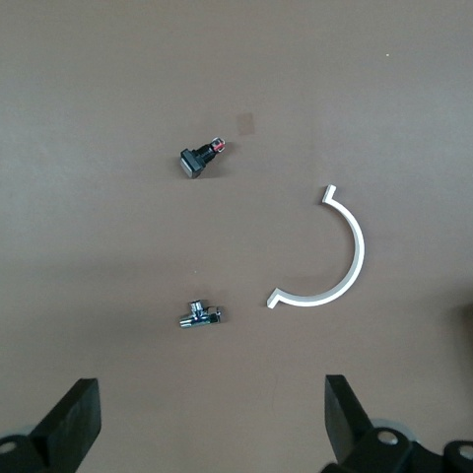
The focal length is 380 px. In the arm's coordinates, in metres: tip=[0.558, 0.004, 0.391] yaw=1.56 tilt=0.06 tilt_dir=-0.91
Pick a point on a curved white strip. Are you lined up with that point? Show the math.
Curved white strip: pixel (280, 296)
Where the gripper would land: (245, 248)
Offset right in the image ≈ 0.049 m
Offset up in the image ≈ -0.067 m
Image right, in the arm's axes = (cos(yaw), sin(yaw)) = (cos(1.56), sin(1.56)) = (0.011, 1.000)
Image up, in the arm's axes = (-sin(yaw), cos(yaw)) = (-1.000, 0.011)
Move = offset right × image right + offset up × image up = 0.049 × (0.011, 1.000) + (-0.067) × (-1.000, 0.011) = (0.068, 0.048) m
Goal = tip + move = (0.558, 0.004) + (0.068, 0.048) = (0.626, 0.052) m
Distance to move = √(0.068² + 0.048²) = 0.083 m
Lined up (within 0.02 m)? 0.083 ≥ 0.02, so no
